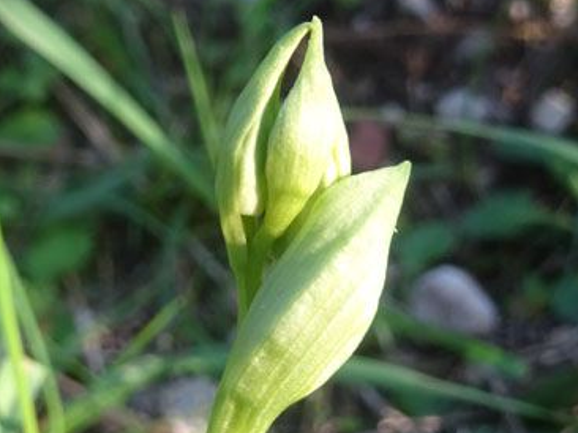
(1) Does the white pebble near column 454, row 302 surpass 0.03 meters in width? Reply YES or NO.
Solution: NO
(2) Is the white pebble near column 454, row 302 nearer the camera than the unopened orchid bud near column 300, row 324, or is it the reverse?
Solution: the unopened orchid bud
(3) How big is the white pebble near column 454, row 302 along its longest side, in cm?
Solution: 1.9 centimeters
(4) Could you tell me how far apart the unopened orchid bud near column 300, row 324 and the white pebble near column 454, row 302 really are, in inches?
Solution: 6.6 inches
